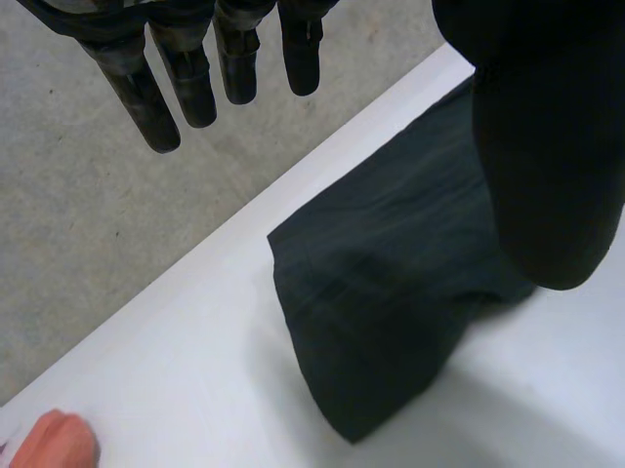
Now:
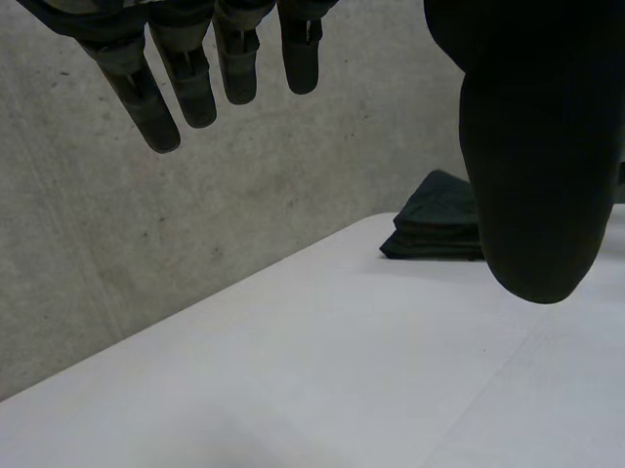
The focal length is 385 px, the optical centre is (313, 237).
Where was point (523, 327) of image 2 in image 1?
out of view
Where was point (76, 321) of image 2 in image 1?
[209, 190]
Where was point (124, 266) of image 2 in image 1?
[232, 135]
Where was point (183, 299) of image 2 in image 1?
[290, 157]
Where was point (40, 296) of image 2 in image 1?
[175, 174]
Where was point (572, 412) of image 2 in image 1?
out of view
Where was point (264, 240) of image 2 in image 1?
[351, 84]
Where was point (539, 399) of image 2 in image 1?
out of view
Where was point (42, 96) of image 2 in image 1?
out of view
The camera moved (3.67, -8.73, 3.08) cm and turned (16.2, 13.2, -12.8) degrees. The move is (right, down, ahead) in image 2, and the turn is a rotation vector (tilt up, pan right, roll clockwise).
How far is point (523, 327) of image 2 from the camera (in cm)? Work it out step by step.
Match in image 1: out of view, so can't triangulate
Depth by eye ~ 37.5 cm
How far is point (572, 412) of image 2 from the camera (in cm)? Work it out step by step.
Match in image 1: out of view, so can't triangulate
Depth by eye ~ 26.9 cm
